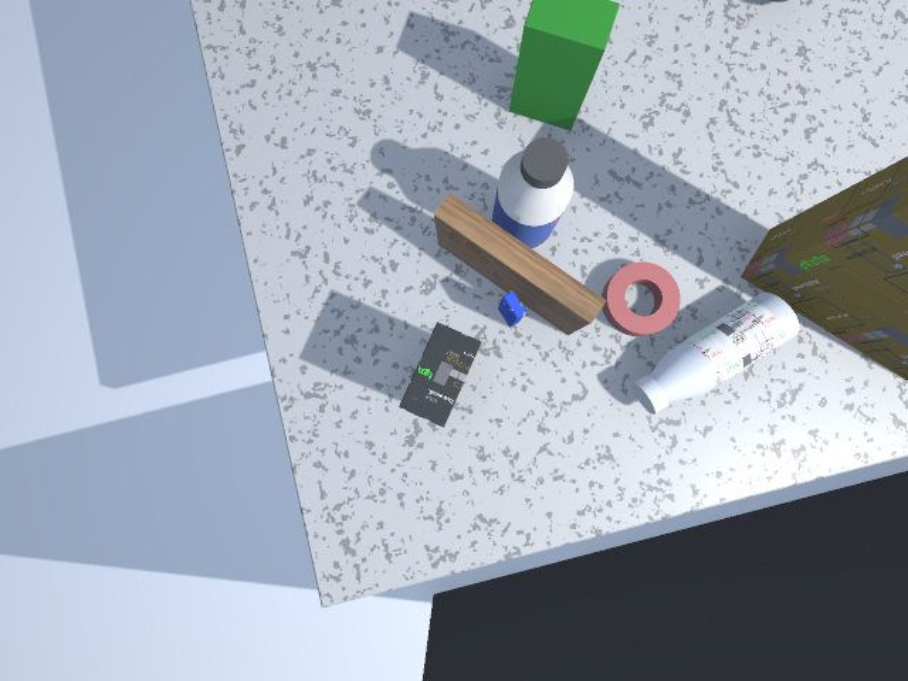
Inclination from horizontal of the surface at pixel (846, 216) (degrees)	90
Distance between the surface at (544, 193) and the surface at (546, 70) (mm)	122
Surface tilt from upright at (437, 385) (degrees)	90
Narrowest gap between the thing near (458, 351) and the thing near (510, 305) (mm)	37
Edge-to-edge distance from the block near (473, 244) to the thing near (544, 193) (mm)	11
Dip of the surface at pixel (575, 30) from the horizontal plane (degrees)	1
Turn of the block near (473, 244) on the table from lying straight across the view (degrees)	36
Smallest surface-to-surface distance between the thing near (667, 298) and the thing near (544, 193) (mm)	65
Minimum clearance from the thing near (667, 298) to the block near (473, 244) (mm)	20
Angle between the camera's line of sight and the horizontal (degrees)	84
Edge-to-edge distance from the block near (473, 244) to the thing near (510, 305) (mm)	8
